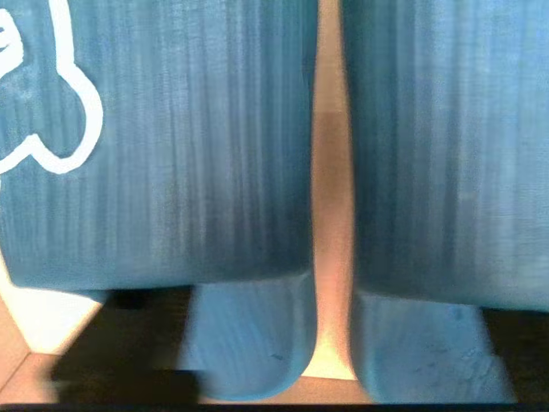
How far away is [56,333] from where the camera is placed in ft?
0.779

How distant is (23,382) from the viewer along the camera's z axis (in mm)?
233

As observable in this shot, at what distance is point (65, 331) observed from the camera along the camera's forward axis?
9.27 inches

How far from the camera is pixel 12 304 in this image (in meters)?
0.229
